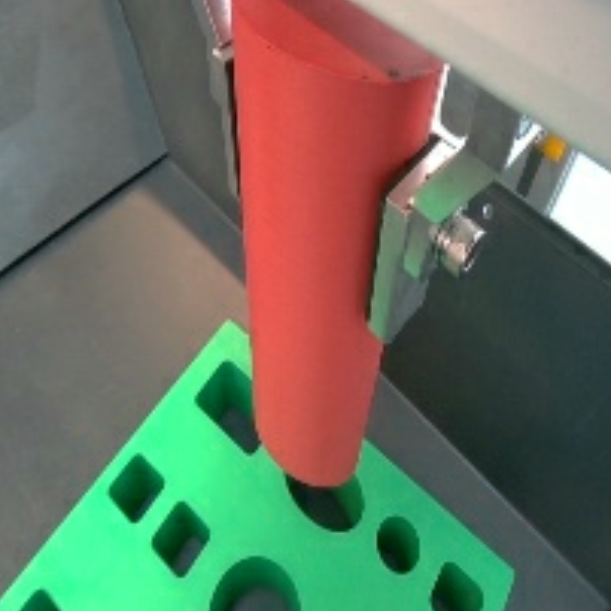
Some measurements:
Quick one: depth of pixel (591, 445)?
It's roughly 0.302 m from the lens.
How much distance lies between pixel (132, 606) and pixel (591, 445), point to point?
About 0.289 m apart.
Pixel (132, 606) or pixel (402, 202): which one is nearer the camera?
Going with pixel (402, 202).
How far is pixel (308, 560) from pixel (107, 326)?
Roughly 0.237 m.
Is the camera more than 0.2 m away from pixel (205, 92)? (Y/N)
Y
